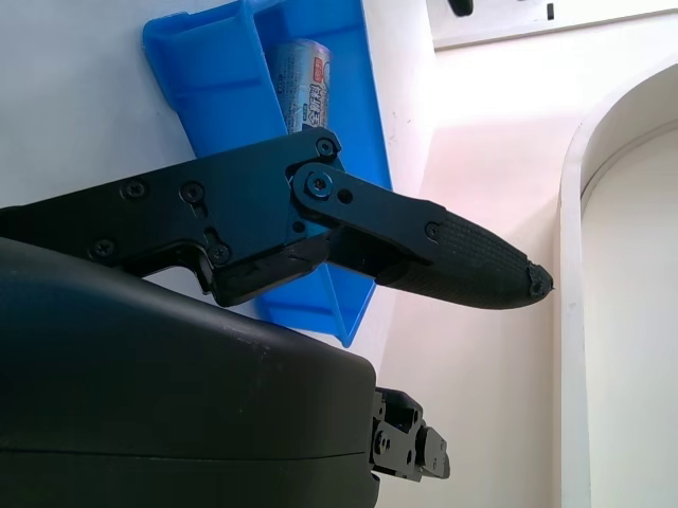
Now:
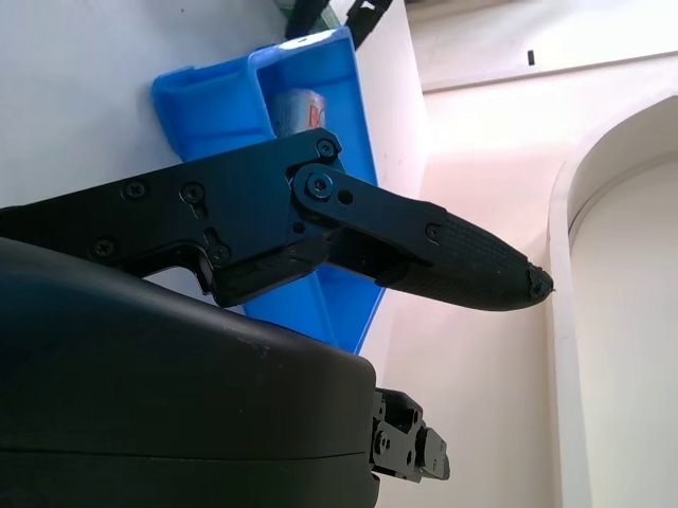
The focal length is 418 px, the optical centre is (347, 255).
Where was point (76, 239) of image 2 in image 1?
on the gripper
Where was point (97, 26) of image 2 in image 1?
out of view
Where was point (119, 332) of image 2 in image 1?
on the gripper
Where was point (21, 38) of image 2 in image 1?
out of view
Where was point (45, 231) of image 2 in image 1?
on the gripper
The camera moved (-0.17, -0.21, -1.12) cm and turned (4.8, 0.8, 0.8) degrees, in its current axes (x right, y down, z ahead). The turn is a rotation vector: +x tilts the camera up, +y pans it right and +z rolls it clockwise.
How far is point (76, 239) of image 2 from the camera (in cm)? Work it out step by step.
In image 1: it moves with the camera, so can't triangulate
Depth by eye ~ 6.7 cm
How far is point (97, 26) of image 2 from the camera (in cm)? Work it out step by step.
In image 1: out of view, so can't triangulate
Depth by eye ~ 18.8 cm
